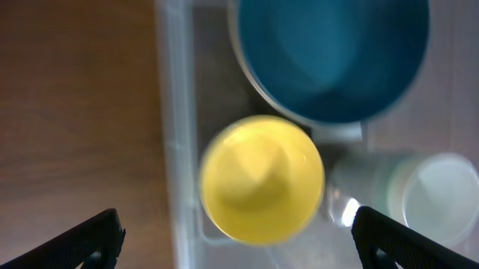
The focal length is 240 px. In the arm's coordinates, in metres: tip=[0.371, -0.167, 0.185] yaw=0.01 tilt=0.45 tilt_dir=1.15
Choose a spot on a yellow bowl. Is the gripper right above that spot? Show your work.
Yellow bowl: at (262, 171)
Going straight down, the gripper lands at: (206, 156)
Gap right in the image ≈ 0.066 m
Gap up in the image ≈ -0.019 m
Image right, in the arm's axes = (cos(yaw), sin(yaw)) = (cos(0.01), sin(0.01)) = (1.000, 0.010)
Image up, in the arm's axes = (-sin(yaw), cos(yaw)) = (-0.010, 1.000)
Move = gap right × image right + gap up × image up = 0.066 × (1.000, 0.010) + (-0.019) × (-0.010, 1.000) = (0.066, -0.018) m
New position = tip + move = (0.371, -0.167) + (0.066, -0.018) = (0.437, -0.185) m
Length of the move = √(0.066² + (-0.018)²) = 0.068 m
Lined up (within 0.02 m)? 0.068 ≥ 0.02, so no
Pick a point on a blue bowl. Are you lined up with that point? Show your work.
Blue bowl: at (331, 51)
Going straight down, the gripper lands at: (206, 156)
Gap right in the image ≈ 0.138 m
Gap up in the image ≈ 0.122 m
Image right, in the arm's axes = (cos(yaw), sin(yaw)) = (cos(0.01), sin(0.01)) = (1.000, 0.010)
Image up, in the arm's axes = (-sin(yaw), cos(yaw)) = (-0.010, 1.000)
Move = gap right × image right + gap up × image up = 0.138 × (1.000, 0.010) + 0.122 × (-0.010, 1.000) = (0.137, 0.123) m
New position = tip + move = (0.371, -0.167) + (0.137, 0.123) = (0.508, -0.044) m
Length of the move = √(0.137² + 0.123²) = 0.184 m
Lined up (within 0.02 m)? 0.184 ≥ 0.02, so no
